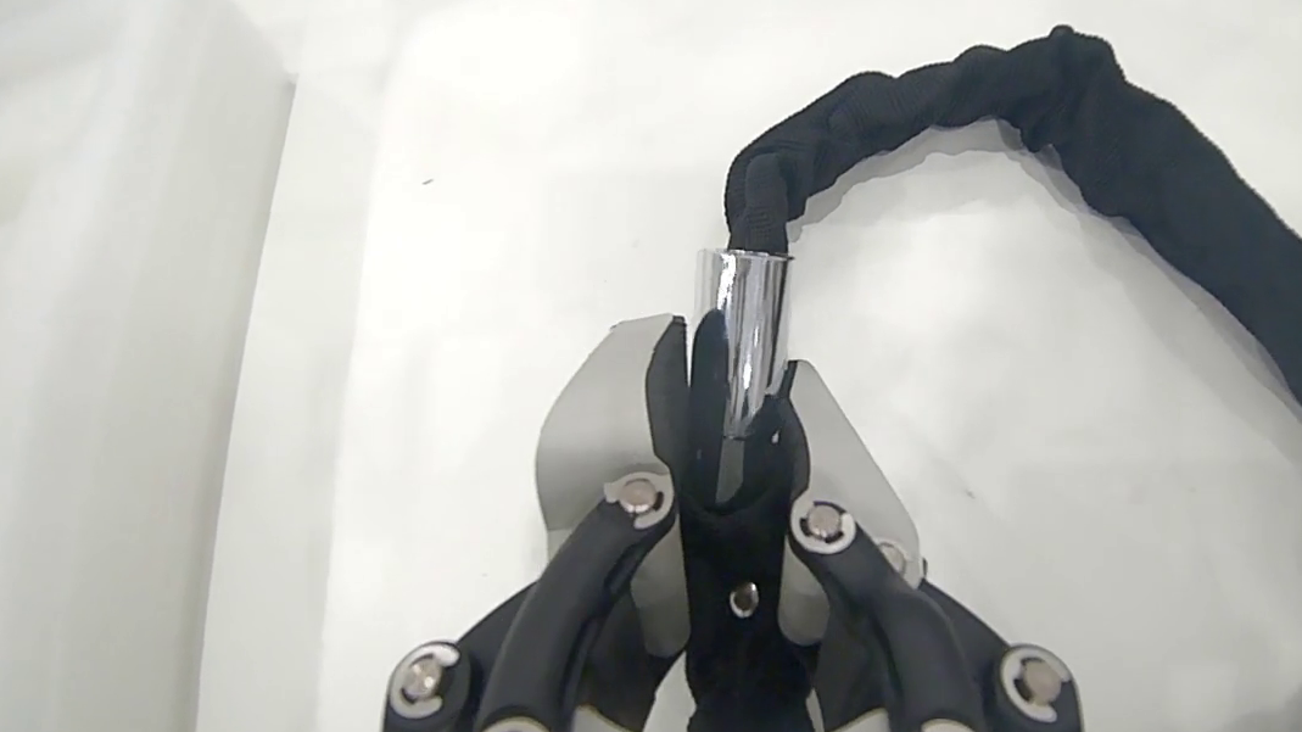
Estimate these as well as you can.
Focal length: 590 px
So how long's the chrome cylinder at column 742, row 289? (in centimeters) Leave out the unit.

5.0

the chrome cylinder at column 742, row 289, width
(in centimeters) Leave out the unit.

1.9

What is the distance between the camera and the chrome cylinder at column 742, row 289? (in centimeters) Leave out the unit.

12.1

